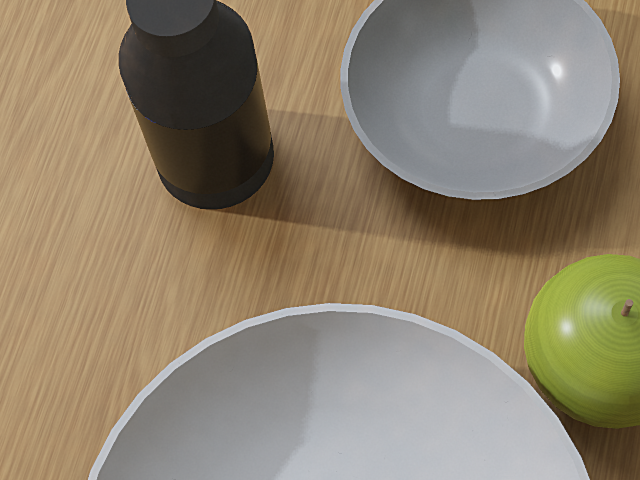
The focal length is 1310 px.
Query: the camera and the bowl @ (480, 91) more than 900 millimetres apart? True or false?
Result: False.
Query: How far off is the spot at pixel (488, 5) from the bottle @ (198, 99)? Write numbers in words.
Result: One hundred fifty-three millimetres.
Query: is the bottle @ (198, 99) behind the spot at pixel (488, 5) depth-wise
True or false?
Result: False.
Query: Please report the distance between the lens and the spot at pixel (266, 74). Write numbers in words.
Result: Five hundred fifty-nine millimetres.
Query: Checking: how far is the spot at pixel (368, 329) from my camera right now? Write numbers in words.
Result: Four hundred seventy-nine millimetres.
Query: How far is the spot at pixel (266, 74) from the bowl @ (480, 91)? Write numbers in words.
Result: Ninety-one millimetres.
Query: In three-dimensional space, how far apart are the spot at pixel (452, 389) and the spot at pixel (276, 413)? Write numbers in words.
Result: Sixty-six millimetres.
